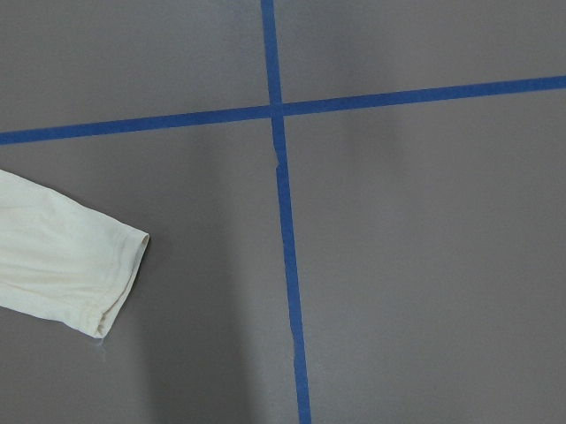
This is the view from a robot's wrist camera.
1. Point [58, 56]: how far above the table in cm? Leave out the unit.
0.0
